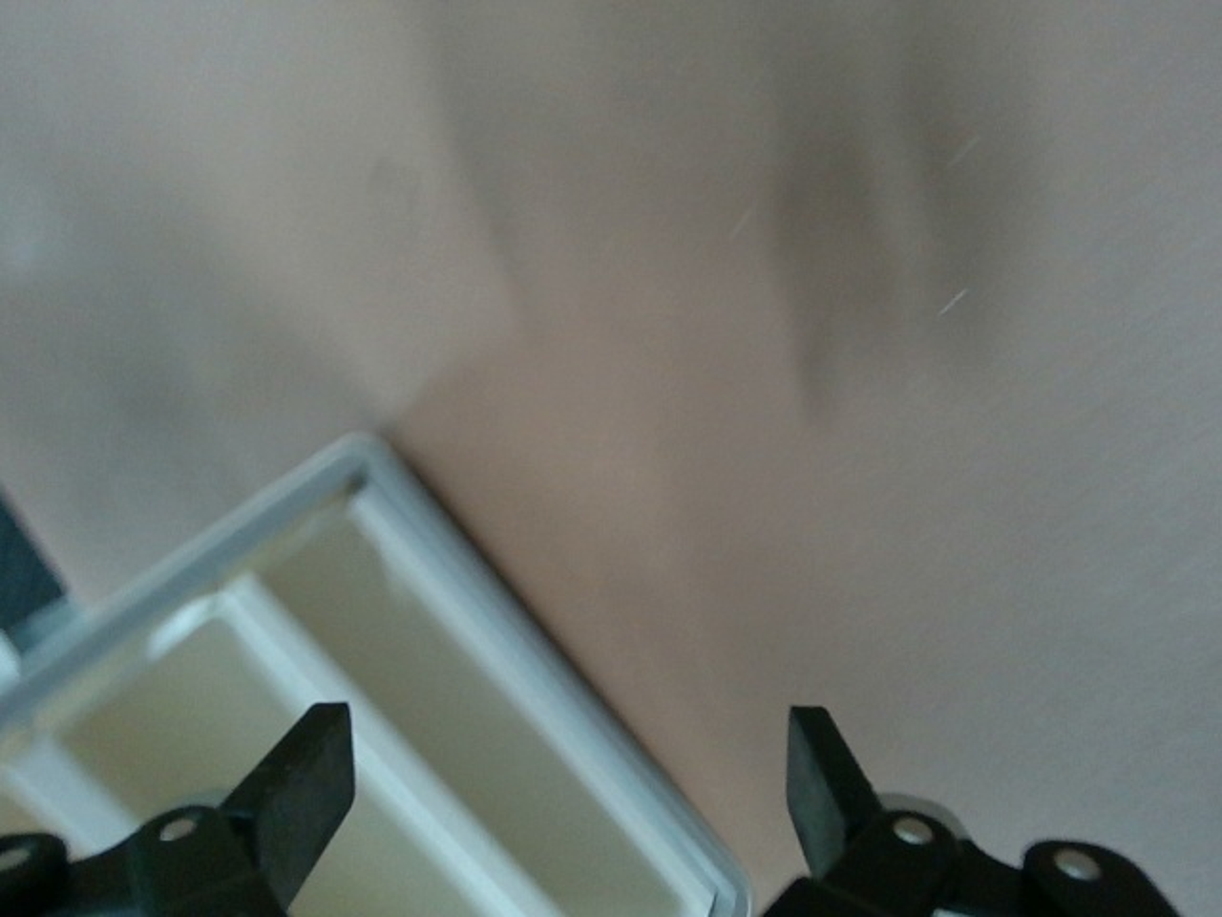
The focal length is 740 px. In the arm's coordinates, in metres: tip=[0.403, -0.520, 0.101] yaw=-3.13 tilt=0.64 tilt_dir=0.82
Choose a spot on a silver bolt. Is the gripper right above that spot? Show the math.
Silver bolt: pixel (1072, 860)
Where the gripper would land: (731, 503)
Gap right in the picture ≈ 0.088 m
Gap up in the picture ≈ 0.043 m, after correcting for the viewing angle (in raw pixels, the point is below the landing spot)
Picture right, in the arm's axes = (cos(yaw), sin(yaw)) = (cos(-3.13), sin(-3.13)) = (-1.000, -0.012)
Picture up, in the arm's axes = (-sin(yaw), cos(yaw)) = (0.012, -1.000)
Move = gap right * picture right + gap up * picture up = 0.088 * (-1.000, -0.012) + 0.043 * (0.012, -1.000) = (-0.087, -0.044) m
New position = tip + move = (0.403, -0.520) + (-0.087, -0.044) = (0.316, -0.564) m
Length of the move = sqrt((-0.087)^2 + (-0.044)^2) = 0.097 m
Lined up (within 0.02 m)? 0.097 >= 0.02, so no
